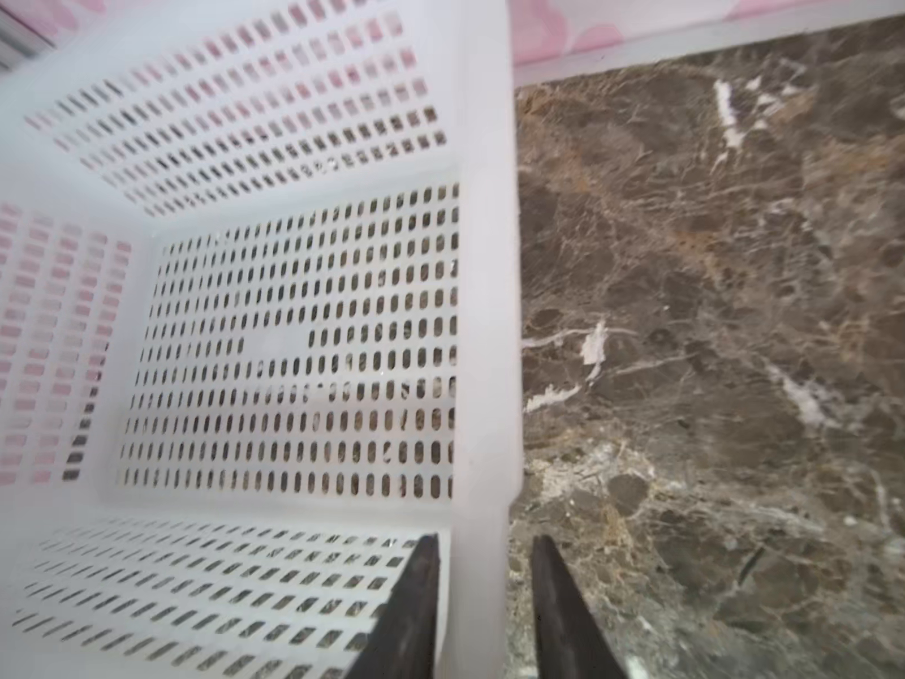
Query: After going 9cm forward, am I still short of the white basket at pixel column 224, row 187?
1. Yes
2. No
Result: 1.
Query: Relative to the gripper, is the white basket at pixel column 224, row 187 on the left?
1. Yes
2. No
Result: 1.
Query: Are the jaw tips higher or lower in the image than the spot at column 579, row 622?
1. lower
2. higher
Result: 2.
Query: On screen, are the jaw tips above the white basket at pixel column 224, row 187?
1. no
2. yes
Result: 1.
